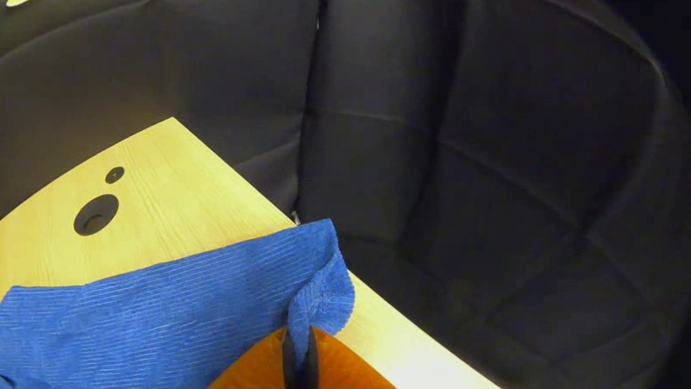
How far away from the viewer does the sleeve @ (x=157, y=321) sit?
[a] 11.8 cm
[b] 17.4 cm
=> [a] 11.8 cm
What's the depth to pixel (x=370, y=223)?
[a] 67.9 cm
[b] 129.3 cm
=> [a] 67.9 cm
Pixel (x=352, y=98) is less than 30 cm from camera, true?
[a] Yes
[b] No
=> [b] No
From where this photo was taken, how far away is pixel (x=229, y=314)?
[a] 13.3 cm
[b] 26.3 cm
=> [a] 13.3 cm
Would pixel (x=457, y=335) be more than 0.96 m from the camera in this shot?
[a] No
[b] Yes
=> [a] No
